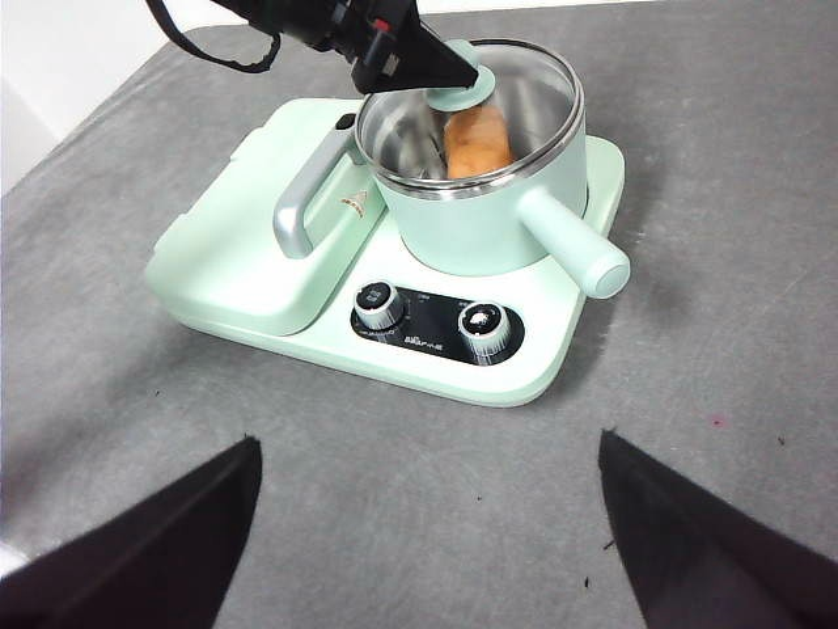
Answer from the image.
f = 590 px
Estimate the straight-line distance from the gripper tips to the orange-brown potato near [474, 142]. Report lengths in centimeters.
32.0 centimeters
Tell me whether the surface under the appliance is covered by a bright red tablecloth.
No, the surface under the appliance is plain grey.
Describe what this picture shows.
A black robot gripper reaches into a mint-green pot holding an orange-brown item, on a matching appliance with two knobs and a grey handle, all on a grey surface.
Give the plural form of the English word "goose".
The plural of "goose" is "geese".
